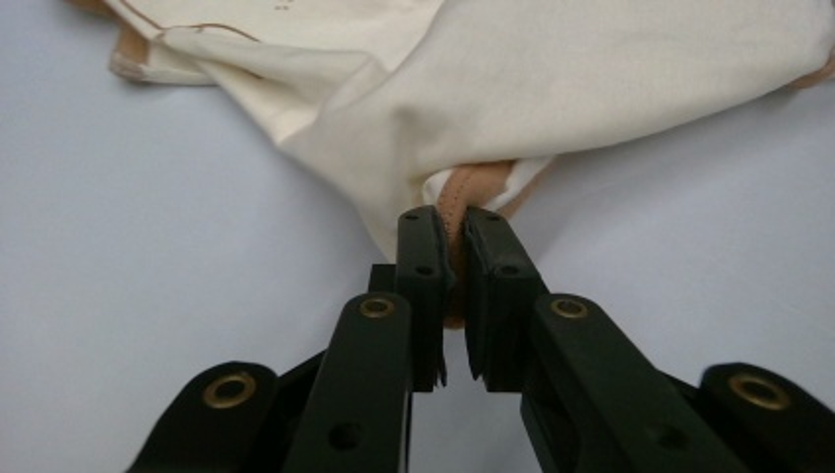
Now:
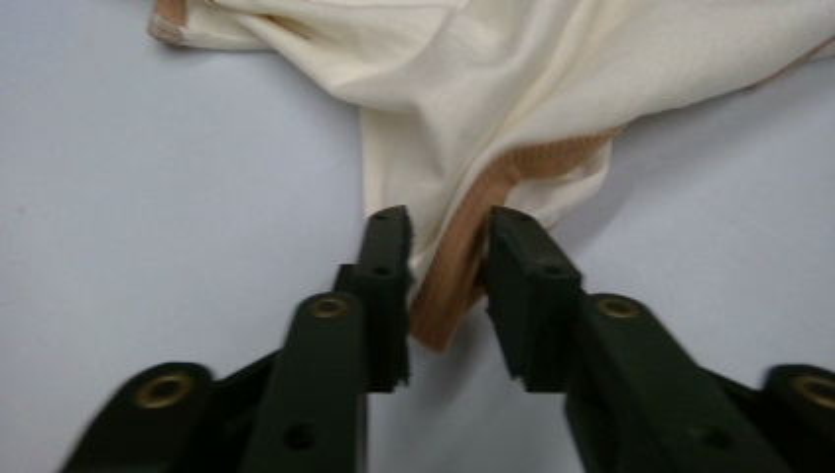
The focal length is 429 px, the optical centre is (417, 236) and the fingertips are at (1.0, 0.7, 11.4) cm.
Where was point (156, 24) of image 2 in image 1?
[117, 62]
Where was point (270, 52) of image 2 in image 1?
[221, 88]
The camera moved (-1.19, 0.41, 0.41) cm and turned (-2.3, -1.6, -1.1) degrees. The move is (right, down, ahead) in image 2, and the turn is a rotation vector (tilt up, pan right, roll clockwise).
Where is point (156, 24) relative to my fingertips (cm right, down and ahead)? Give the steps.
In image 1: (117, 62)
Lens distortion: small
With the camera's turn undone = (117, 62) rotated by (2.3, 1.6, 1.1) degrees = (133, 39)
Parallax in x = 133 − 156 = -23 px
Pixels from centre = 133 − 417 = -284 px
Depth = (focal length × move right − pixels from centre × move ahead) ÷ parallax = (429 × (-1.19) − (-284) × 0.41) ÷ (-23) = (-510.51 − (-116.44)) ÷ (-23) = -394.07 ÷ (-23) = 17.1 cm
Right of the camera ≈ -10.5 cm
Down from the camera ≈ -8.6 cm
Offset = (right, down, depth) − fingertips = (-10.5, -8.6, 17.1) − (1.0, 0.7, 11.4) = (-11.5, -9.3, 5.7) cm
Between the fingers? no
